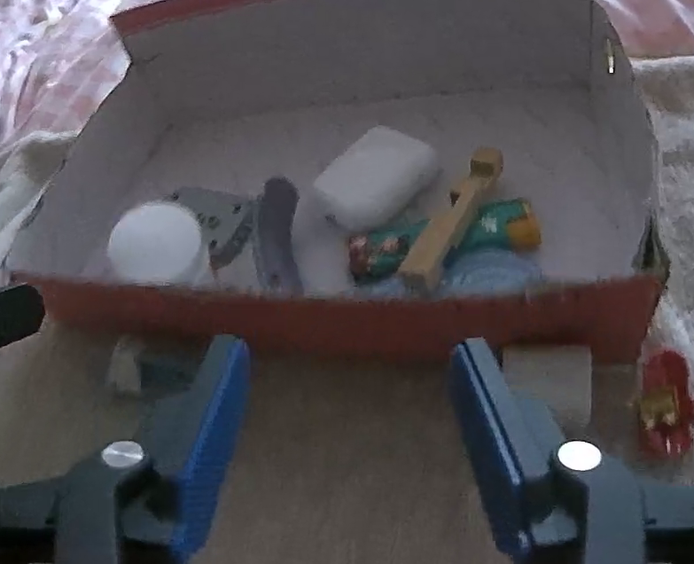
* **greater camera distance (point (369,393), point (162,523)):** Point (369,393)
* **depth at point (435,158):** 23.7 centimeters
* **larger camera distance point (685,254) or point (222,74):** Point (222,74)
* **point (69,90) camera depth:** 46.1 centimeters
